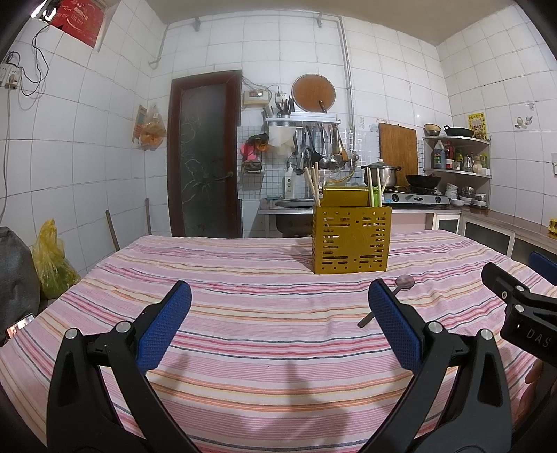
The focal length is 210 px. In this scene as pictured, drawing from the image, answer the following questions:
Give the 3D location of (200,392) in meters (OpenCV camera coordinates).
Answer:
(-0.070, 0.153, 0.139)

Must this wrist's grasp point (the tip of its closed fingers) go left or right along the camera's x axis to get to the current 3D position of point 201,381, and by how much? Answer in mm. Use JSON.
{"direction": "left", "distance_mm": 72}

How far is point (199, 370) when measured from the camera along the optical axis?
0.166 meters

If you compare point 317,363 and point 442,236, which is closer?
point 317,363

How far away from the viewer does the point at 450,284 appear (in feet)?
0.936

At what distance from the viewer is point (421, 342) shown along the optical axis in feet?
0.175

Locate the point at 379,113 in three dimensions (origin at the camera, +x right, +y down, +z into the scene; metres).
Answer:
(0.897, -0.964, 1.588)

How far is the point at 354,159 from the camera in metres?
1.587

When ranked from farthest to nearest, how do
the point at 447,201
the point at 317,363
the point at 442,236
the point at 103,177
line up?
the point at 447,201 → the point at 103,177 → the point at 442,236 → the point at 317,363

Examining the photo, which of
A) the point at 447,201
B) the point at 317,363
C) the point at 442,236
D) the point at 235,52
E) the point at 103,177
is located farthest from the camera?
the point at 235,52

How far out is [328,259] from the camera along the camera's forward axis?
392 millimetres

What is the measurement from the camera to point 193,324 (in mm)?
238

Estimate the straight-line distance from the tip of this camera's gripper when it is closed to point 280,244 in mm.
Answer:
425

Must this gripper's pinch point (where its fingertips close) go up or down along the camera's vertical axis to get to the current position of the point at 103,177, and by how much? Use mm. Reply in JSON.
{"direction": "up", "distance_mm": 337}

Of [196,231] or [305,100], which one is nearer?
[305,100]

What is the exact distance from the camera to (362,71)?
4.923ft

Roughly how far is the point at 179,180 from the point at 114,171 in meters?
0.587

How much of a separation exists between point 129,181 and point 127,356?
1795 mm

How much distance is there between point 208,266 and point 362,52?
220.6 cm

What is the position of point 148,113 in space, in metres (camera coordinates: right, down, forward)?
(-1.134, -0.955, 1.456)

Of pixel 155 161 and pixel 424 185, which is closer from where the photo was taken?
pixel 424 185

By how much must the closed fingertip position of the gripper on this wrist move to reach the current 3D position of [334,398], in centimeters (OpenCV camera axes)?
(4.9, 11.8, 0.4)

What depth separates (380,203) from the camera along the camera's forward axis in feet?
1.376

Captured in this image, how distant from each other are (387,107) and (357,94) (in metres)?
0.323

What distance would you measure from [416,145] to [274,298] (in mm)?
2039

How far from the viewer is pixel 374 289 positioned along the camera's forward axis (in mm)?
97

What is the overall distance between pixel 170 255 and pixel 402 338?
502 mm
